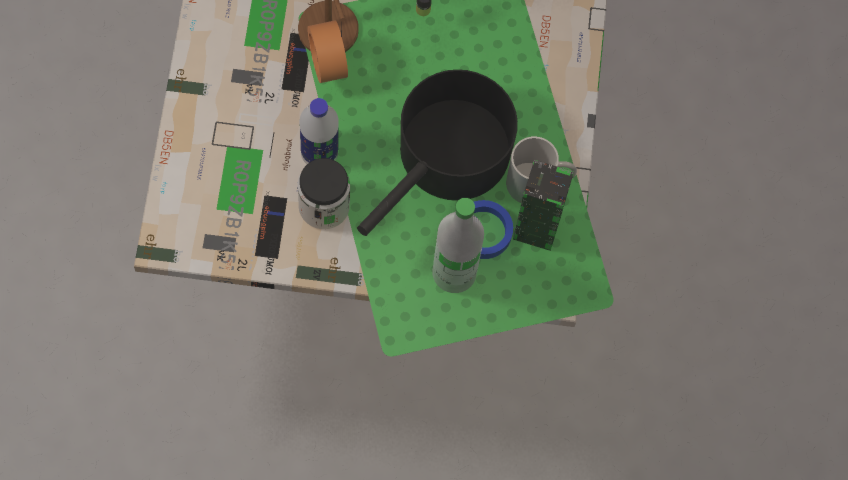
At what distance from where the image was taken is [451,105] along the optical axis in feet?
11.584

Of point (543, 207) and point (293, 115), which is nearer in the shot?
point (543, 207)

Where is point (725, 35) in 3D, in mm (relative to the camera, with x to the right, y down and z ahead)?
(655, -444, 4338)

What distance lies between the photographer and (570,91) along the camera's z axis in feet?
11.665

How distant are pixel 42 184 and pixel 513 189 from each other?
1177 millimetres

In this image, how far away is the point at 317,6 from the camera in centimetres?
357.9

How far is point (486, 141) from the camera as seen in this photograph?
138.13 inches

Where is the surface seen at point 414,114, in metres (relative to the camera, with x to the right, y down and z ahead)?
(-0.017, -0.221, 3.511)

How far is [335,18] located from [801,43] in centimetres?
124.4

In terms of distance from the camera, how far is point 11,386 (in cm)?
398.7

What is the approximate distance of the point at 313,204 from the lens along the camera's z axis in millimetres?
3345

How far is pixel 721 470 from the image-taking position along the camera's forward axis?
13.081ft

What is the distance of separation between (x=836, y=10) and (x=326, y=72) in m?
1.449

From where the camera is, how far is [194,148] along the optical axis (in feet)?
11.433

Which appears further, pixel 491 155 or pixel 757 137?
pixel 757 137

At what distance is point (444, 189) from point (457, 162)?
0.084m

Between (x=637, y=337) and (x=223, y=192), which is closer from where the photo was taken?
(x=223, y=192)
